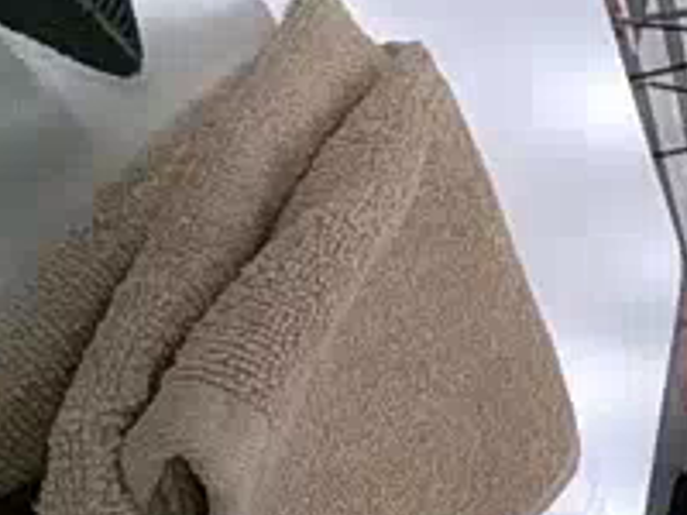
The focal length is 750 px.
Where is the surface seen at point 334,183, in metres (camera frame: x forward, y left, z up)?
(0.190, 0.002, 0.019)

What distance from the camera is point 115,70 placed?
6.95 inches

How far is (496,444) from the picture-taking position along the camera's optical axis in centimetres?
26.5

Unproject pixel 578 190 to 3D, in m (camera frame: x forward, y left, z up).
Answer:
(0.491, -0.160, 0.046)

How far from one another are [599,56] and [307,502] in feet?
1.38

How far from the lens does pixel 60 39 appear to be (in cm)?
16.1

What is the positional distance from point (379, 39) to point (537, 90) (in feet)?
0.54

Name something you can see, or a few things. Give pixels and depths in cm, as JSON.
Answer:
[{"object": "towel", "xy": [396, 369], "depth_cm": 23.3}]

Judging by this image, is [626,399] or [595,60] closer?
[595,60]

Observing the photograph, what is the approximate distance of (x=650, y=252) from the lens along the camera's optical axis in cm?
65.3

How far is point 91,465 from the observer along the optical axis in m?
0.15

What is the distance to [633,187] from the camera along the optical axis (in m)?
0.60

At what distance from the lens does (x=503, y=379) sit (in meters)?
0.27

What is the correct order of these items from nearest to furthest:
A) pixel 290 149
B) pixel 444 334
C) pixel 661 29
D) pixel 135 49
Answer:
pixel 135 49
pixel 290 149
pixel 444 334
pixel 661 29

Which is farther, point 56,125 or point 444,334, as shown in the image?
point 444,334

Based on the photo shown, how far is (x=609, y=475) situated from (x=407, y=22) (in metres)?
0.42

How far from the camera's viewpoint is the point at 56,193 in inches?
7.30

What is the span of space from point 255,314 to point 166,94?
0.08 metres
